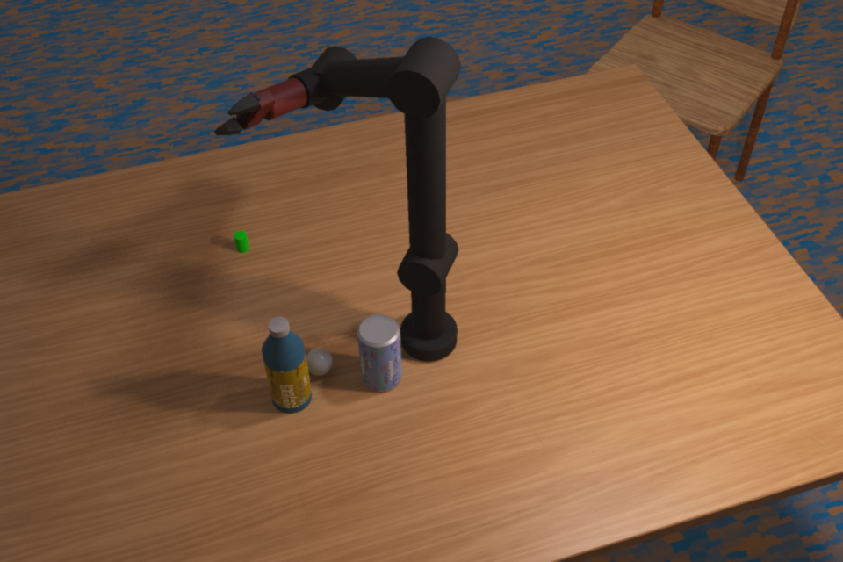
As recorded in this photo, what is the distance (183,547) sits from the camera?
137.3 cm

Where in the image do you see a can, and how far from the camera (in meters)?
(379, 352), 1.476 meters

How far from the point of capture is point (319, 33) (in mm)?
3695

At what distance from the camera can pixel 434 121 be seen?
1.26m

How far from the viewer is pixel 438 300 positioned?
151.7cm

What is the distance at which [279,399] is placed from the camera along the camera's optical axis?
1.50 m

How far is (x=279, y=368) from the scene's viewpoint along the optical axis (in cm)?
144.2

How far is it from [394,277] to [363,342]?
27.4 cm

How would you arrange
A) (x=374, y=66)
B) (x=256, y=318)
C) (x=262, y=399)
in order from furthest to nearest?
(x=256, y=318)
(x=262, y=399)
(x=374, y=66)

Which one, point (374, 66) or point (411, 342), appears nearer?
point (374, 66)

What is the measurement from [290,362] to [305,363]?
0.04m

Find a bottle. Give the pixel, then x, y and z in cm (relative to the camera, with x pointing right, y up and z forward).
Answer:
(286, 368), at (-20.2, -13.1, 144.3)

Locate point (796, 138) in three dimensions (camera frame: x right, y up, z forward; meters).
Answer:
(1.261, 0.479, 3.236)

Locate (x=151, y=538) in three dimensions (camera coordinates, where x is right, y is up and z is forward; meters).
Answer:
(-0.388, -0.370, 1.383)

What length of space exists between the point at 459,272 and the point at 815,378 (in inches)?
24.39

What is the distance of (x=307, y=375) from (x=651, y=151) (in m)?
0.89

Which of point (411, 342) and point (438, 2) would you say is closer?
point (411, 342)

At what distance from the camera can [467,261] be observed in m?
1.75

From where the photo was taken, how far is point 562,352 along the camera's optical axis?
1.60 meters
